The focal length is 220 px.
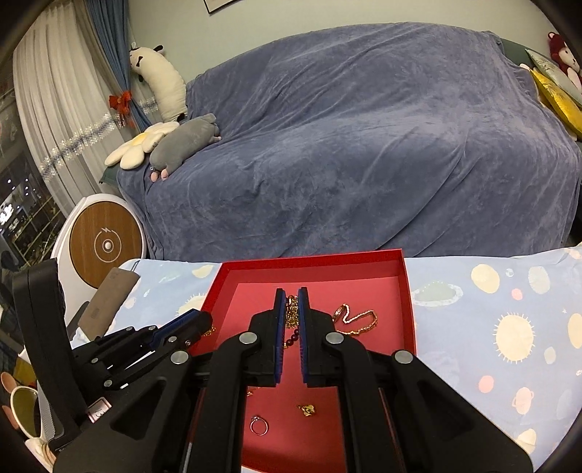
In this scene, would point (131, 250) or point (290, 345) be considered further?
point (131, 250)

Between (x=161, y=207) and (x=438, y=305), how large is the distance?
1.117 metres

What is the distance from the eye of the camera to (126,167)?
92.7 cm

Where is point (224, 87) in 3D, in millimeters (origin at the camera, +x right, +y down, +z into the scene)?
(-410, -922, 1121)

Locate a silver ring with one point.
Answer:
(259, 425)

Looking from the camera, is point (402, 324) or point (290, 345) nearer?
point (402, 324)

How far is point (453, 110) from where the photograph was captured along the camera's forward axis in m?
0.595

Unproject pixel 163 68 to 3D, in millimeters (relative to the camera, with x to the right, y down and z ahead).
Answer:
(-973, -1281, 1135)

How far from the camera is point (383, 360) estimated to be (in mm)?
68

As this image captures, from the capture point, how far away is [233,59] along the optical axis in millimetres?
1038

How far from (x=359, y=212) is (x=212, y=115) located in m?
0.982

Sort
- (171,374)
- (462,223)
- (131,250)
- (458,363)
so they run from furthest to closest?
1. (131,250)
2. (462,223)
3. (458,363)
4. (171,374)

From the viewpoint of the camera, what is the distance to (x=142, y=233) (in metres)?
1.045

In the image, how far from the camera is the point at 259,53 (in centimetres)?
98.2

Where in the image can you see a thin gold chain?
(292, 313)

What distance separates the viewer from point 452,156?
0.502 m

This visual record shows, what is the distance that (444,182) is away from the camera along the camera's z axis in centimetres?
54.2

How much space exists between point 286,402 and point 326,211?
601 mm

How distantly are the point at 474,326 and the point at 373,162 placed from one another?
530 millimetres
